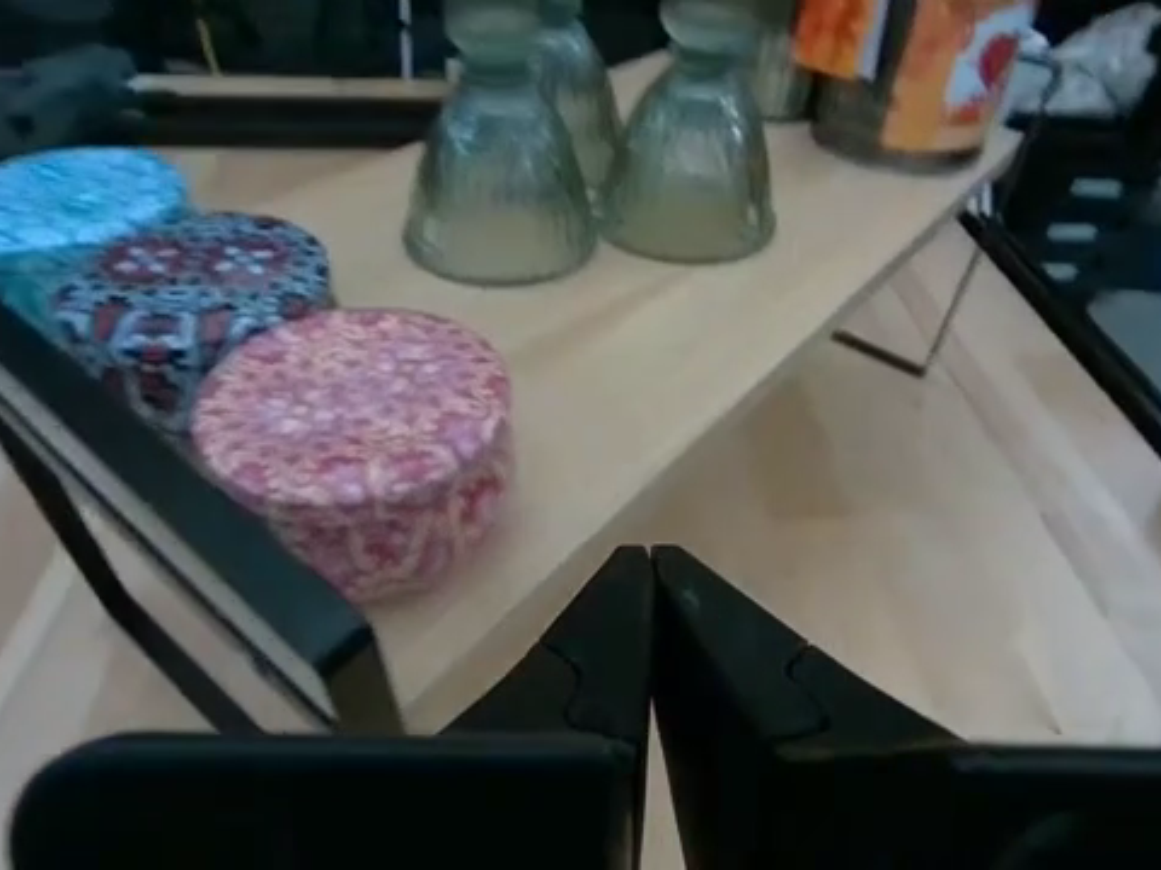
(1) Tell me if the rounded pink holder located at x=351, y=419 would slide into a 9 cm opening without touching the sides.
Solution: yes
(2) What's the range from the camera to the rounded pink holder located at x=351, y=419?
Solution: approximately 14.9 cm
